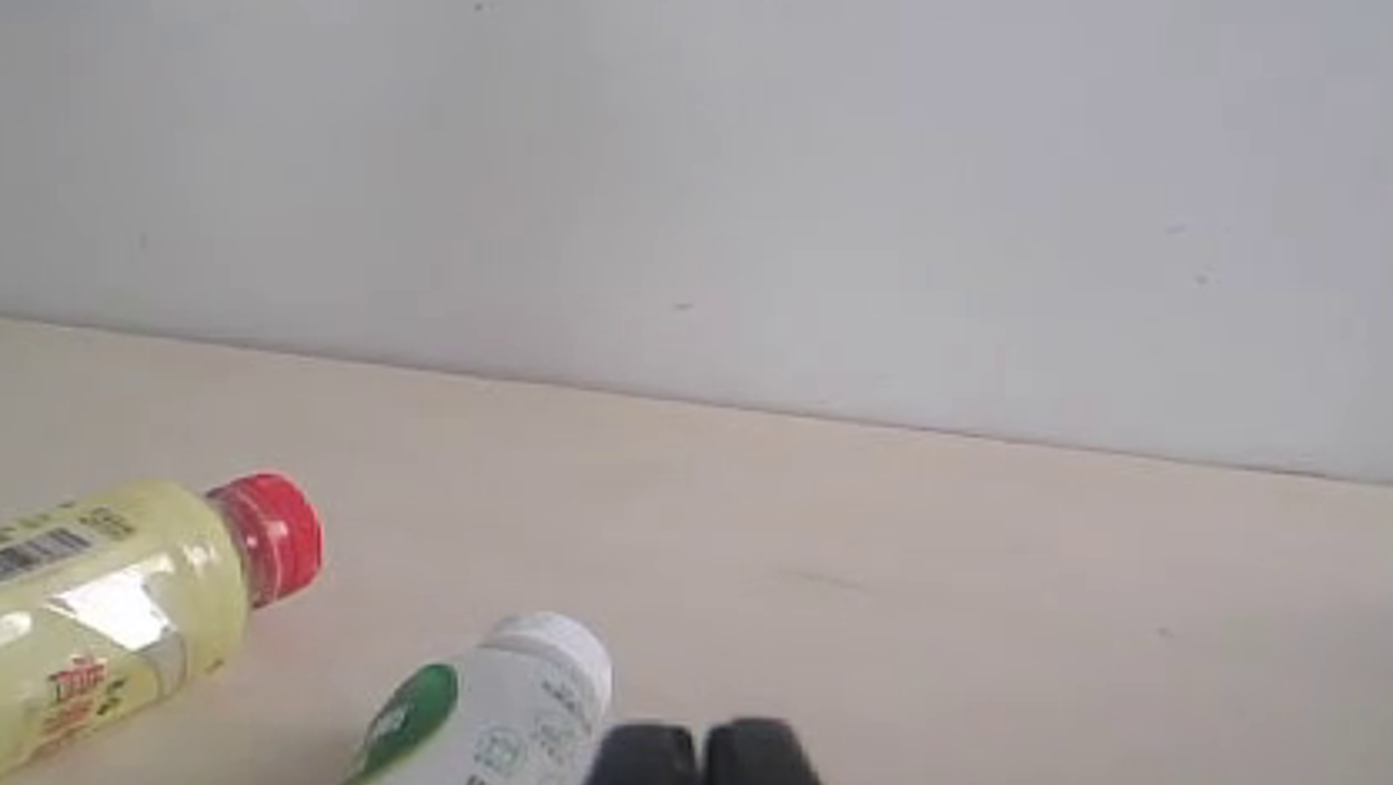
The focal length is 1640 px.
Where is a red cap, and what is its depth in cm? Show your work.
Pixel: (265, 509)
Opposite edges: (250, 474), (296, 589)
Size in the image = sqrt((296 - 250)^2 + (589 - 474)^2) = 124 px
Actual size: about 4.1 cm
Distance = focal length * actual size / size in the image = 1640 * 4.1 / 124 = 54.2 cm
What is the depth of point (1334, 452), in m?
0.702
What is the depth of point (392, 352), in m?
0.763
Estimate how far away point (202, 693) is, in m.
0.508
